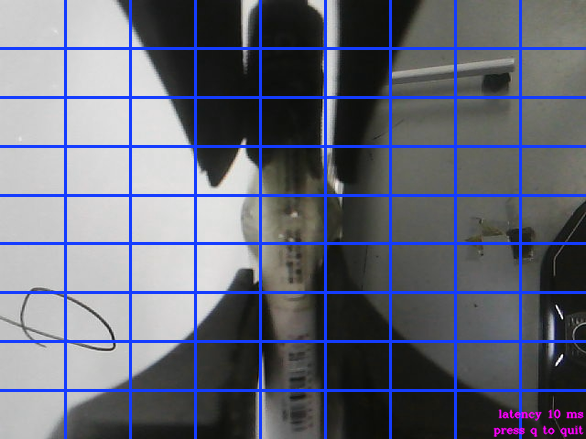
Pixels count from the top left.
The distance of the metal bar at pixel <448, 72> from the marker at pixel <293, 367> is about 1202 mm.
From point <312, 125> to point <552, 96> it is 1176 mm.
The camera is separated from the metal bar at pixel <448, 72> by 1179 mm.
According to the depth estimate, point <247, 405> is 77 mm from the camera.
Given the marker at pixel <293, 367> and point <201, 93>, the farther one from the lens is the marker at pixel <293, 367>.
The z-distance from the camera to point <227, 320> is 92 mm.
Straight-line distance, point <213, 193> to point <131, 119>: 82 mm.
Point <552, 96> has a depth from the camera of 1084 mm.
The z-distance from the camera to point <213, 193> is 362 mm.
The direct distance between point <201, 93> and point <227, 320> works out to 46 mm.
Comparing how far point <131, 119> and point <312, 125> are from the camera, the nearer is point <312, 125>.
